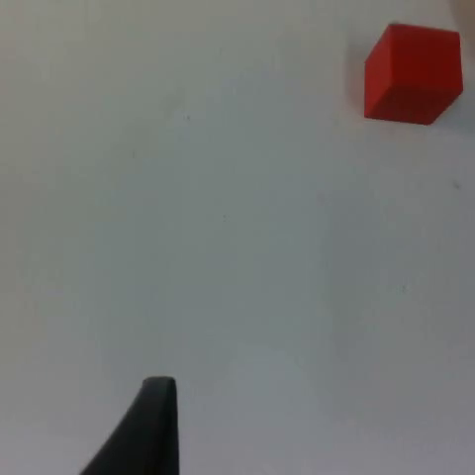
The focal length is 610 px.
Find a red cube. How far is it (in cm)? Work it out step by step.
Position in the image: (413, 74)
Opposite edges: (364, 68), (462, 80)
Apparent size = √((462 - 364)² + (80 - 68)²) = 99 px
Actual size ≈ 7.1 cm
Distance from the camera = focal length · actual size / apparent size = 610 · 7.1 / 99 = 43.7 cm
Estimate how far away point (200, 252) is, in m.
0.406
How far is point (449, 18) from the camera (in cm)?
49.1
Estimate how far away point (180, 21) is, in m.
0.464
